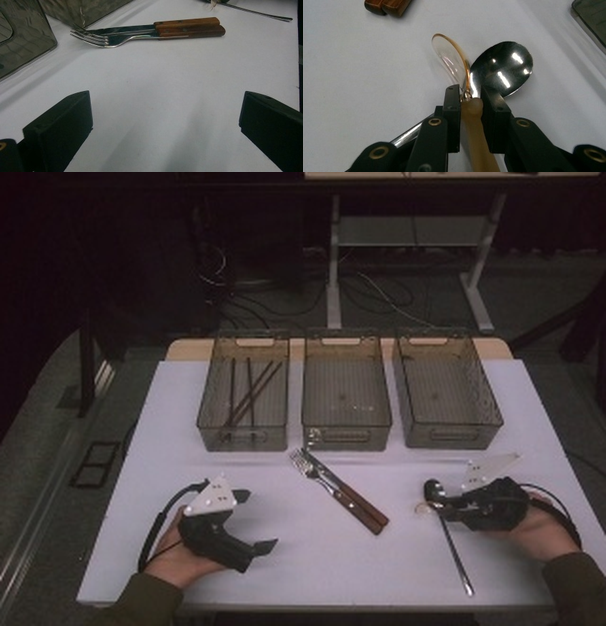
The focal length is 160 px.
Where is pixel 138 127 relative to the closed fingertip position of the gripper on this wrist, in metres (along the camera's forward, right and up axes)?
(0.022, -0.021, -0.028)

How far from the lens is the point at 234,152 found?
130mm

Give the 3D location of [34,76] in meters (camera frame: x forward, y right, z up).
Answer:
(0.157, -0.120, 0.010)

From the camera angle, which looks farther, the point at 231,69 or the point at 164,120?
the point at 231,69

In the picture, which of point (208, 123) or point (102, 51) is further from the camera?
point (102, 51)

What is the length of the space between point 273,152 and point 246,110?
0.02 metres

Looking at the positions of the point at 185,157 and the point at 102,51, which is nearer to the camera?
the point at 185,157

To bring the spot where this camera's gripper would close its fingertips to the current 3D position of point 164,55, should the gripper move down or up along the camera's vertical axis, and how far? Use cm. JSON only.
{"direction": "up", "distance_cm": 4.5}

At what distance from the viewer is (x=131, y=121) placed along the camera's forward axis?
13.8cm

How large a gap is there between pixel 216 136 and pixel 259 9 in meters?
0.29

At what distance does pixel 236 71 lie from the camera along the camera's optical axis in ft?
0.61

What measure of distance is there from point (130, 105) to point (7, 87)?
4.70 inches

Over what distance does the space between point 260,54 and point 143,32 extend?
0.16 meters

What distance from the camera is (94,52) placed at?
7.29 inches

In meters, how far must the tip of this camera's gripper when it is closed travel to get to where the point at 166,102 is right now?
0.04

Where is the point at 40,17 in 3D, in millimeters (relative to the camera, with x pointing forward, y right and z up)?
(154, -111, 69)

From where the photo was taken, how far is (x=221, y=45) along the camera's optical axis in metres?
0.21

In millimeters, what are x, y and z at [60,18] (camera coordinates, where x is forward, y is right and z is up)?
(209, -124, 92)

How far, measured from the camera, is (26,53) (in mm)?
158

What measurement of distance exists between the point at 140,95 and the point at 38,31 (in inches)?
4.85

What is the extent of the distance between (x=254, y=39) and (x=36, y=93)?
0.29m

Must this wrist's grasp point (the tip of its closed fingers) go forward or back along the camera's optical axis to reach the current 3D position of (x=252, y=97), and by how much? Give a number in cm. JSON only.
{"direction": "back", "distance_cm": 3.9}

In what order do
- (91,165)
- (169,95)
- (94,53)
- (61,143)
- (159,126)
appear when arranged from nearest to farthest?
1. (61,143)
2. (91,165)
3. (159,126)
4. (169,95)
5. (94,53)

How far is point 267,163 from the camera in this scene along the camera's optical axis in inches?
4.98

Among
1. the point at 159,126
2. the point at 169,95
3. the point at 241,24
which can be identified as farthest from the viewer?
the point at 241,24

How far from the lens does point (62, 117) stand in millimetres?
65

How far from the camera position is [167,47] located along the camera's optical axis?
7.99 inches
